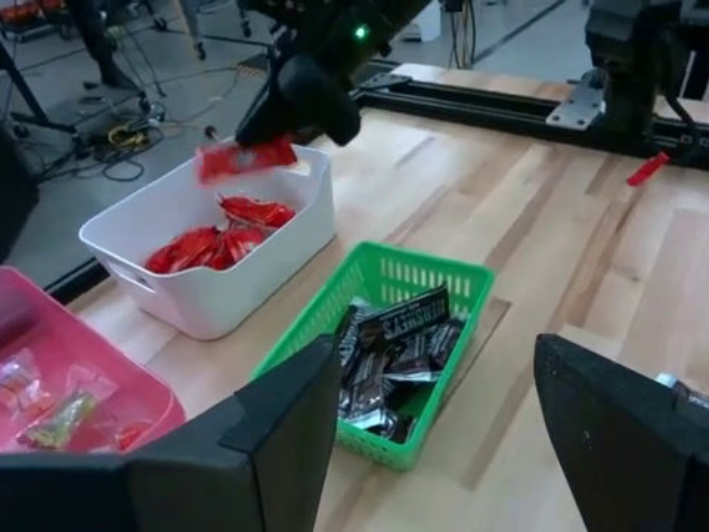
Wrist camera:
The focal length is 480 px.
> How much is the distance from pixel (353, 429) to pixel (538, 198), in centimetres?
33.5 centimetres
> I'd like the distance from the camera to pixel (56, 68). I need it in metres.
4.056 metres
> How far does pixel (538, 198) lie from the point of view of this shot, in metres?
0.488 metres
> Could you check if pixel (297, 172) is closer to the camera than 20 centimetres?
no
